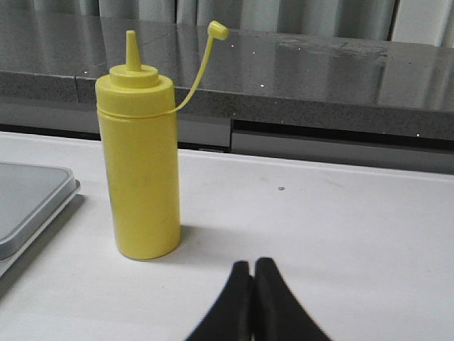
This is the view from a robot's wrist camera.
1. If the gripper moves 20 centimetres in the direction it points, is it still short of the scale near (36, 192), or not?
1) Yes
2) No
1
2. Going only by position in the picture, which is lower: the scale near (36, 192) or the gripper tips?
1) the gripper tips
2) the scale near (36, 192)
1
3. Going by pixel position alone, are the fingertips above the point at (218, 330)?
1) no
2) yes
2
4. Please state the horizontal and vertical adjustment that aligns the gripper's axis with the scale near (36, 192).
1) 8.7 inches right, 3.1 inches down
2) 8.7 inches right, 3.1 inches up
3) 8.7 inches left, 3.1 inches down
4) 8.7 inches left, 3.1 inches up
3
